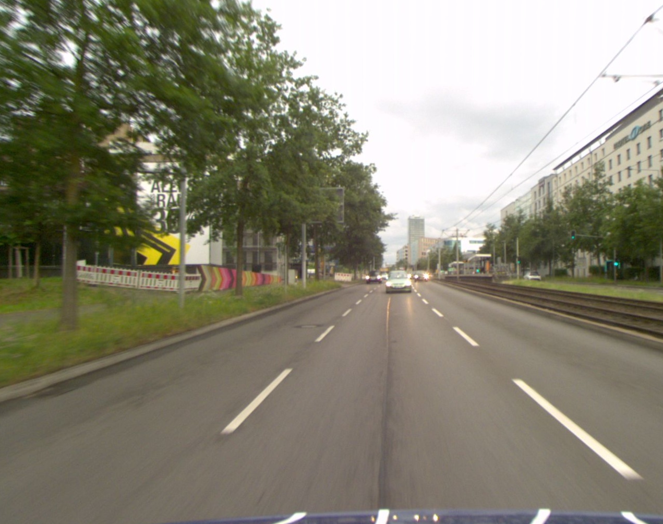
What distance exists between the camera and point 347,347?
10.4 m

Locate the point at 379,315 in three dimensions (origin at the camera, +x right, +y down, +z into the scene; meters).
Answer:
(1.85, 1.94, 17.06)

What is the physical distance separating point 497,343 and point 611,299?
1566 cm

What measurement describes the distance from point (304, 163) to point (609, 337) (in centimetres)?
1901

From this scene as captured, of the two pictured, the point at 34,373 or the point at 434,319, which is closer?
the point at 34,373

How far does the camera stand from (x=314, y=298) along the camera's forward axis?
95.1 ft

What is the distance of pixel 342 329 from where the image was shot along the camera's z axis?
44.5ft

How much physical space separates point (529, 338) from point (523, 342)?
0.57 metres

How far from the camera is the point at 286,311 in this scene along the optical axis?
19844mm

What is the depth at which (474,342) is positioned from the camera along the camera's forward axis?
33.3ft

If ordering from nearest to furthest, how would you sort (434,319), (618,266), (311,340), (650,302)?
(311,340) → (434,319) → (650,302) → (618,266)

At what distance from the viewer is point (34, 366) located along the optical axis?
25.4 ft

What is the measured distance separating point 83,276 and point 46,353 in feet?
65.4

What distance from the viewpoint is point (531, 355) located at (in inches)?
331

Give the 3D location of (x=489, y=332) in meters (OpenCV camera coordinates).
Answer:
(4.05, 1.78, 11.57)

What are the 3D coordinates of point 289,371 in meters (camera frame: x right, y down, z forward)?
(-0.65, 1.84, 8.07)

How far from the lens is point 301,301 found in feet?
84.2

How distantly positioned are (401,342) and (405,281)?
22.0m

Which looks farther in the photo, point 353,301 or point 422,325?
point 353,301

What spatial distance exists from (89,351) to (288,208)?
11.0 metres

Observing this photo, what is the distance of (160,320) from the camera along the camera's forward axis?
1238 centimetres

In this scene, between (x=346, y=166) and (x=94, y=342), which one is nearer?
(x=94, y=342)

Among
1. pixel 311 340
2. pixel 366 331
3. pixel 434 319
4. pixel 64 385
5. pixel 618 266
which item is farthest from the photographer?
pixel 618 266
